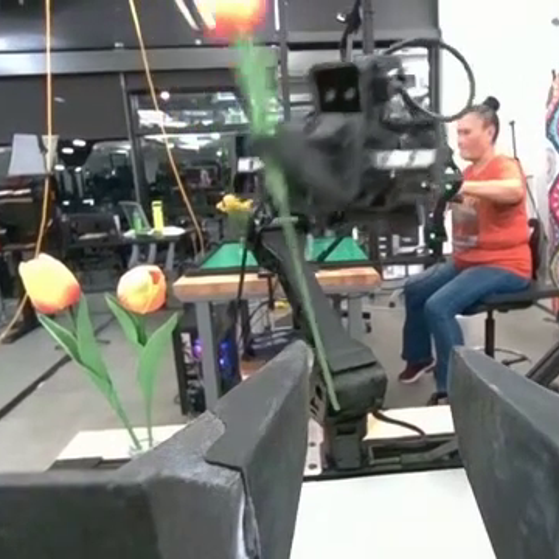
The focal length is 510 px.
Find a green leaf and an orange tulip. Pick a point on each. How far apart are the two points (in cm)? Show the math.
Green leaf: pixel (129, 323), depth ≈ 41.2 cm
Orange tulip: pixel (53, 288), depth ≈ 38.4 cm
Gap across the image ≈ 5.6 cm
Depth gap = 41.2 - 38.4 = 2.8 cm
Distance = √(gap across the image² + depth gap²) = √(5.6² + 2.8²) = 6.3 cm
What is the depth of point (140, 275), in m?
0.389
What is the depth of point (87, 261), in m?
3.779
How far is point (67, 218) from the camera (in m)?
3.595
